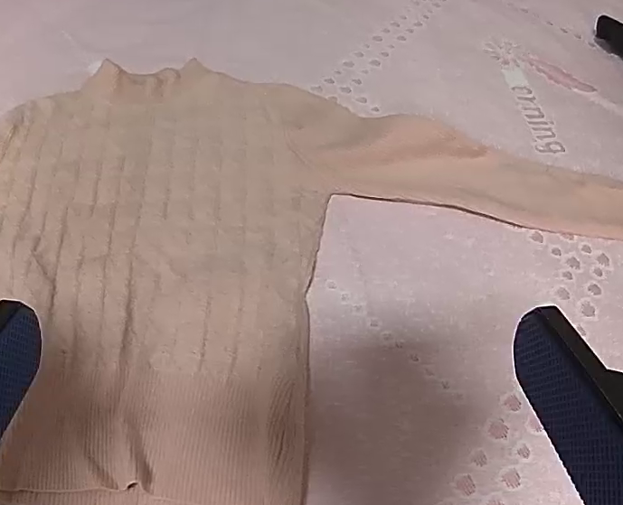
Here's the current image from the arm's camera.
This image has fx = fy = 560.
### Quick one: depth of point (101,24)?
Point (101,24) sits about 74.6 cm away.

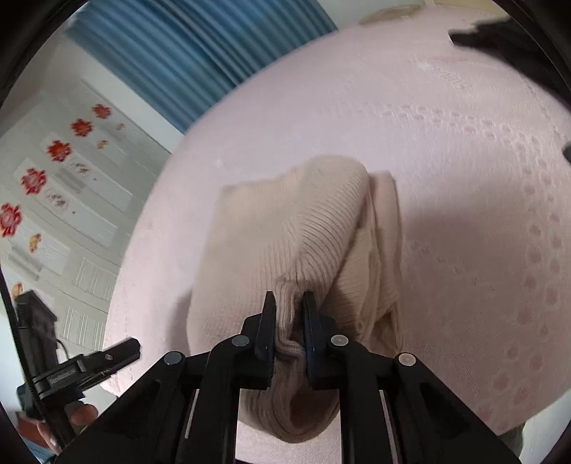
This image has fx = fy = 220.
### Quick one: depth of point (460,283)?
Point (460,283) sits about 12.8 cm away.

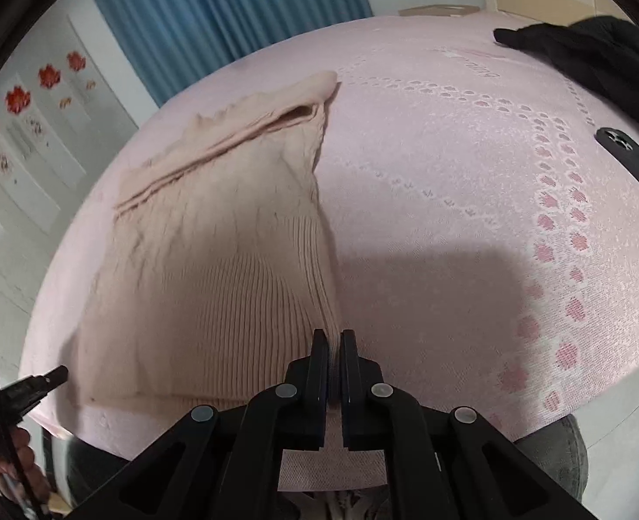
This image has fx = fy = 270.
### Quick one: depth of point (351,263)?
Point (351,263) sits about 15.9 cm away.

